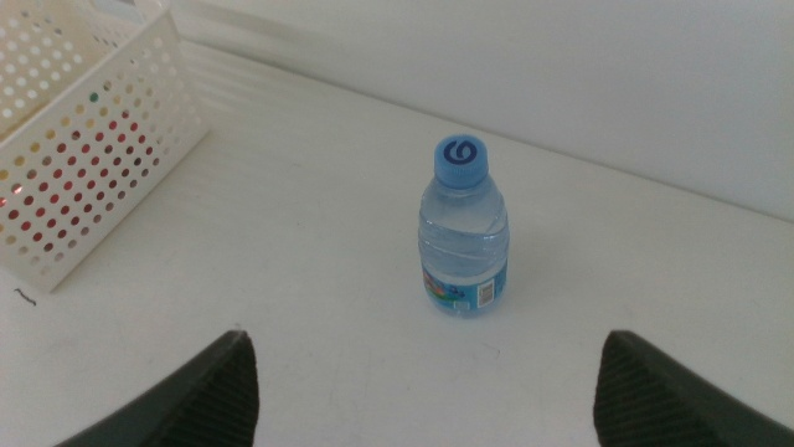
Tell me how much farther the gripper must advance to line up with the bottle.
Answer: Approx. 23.0 centimeters.
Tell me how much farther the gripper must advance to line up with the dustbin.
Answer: Approx. 35.7 centimeters.
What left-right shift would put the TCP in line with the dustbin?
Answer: Probably 26.3 centimeters left.
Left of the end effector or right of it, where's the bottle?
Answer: Right!
